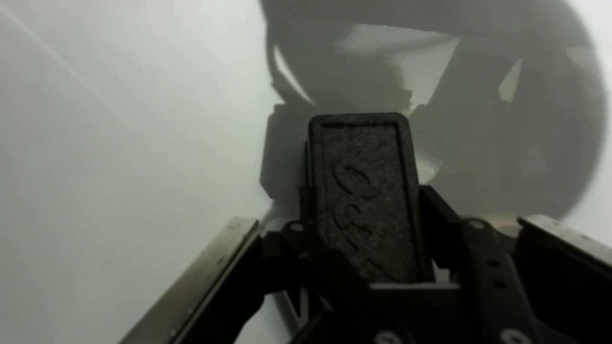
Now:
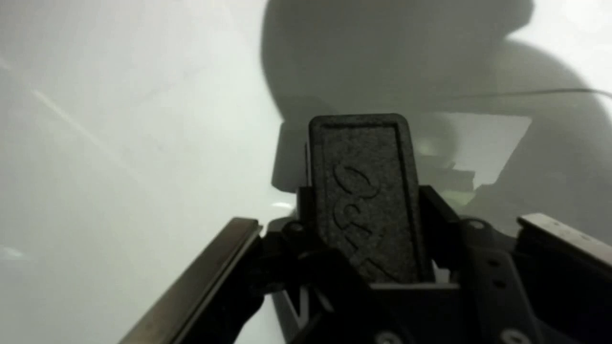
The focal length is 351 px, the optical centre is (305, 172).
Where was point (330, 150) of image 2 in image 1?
moved
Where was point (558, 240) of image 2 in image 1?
on the gripper
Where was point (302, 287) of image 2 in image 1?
on the gripper
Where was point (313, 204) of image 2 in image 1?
on the gripper
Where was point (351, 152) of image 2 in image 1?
moved
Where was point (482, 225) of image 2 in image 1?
on the gripper
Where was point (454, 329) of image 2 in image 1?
on the gripper
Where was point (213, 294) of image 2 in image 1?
on the gripper
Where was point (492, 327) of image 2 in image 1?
on the gripper
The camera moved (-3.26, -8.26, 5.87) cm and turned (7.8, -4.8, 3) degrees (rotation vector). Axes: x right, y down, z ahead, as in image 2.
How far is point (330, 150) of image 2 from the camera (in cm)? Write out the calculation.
In image 1: it moved, so can't triangulate
Estimated depth ≈ 15.8 cm
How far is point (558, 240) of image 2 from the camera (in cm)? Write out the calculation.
In image 1: it moves with the camera, so can't triangulate
Estimated depth ≈ 11.4 cm
